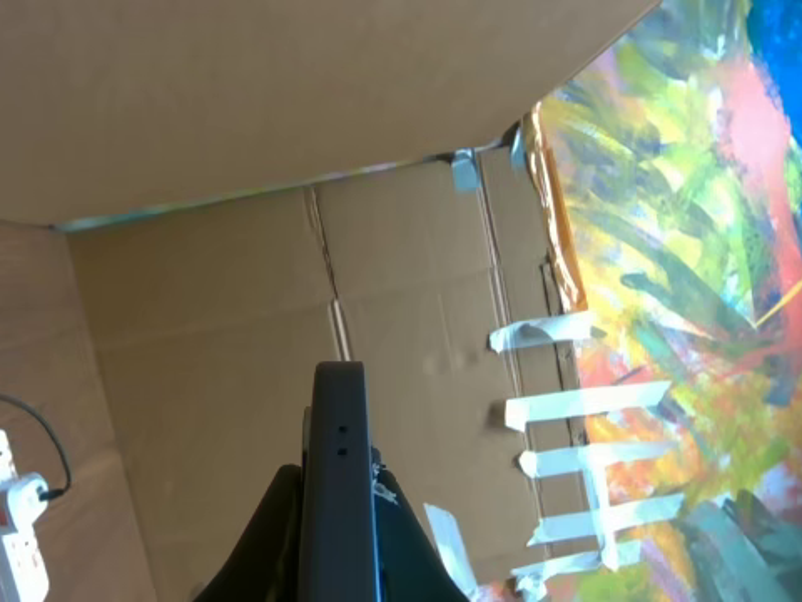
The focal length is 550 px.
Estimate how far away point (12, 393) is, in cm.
68.6
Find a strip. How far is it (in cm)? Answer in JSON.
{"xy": [582, 402], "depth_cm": 100.7}
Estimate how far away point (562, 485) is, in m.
1.02
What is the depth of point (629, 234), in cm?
99.1
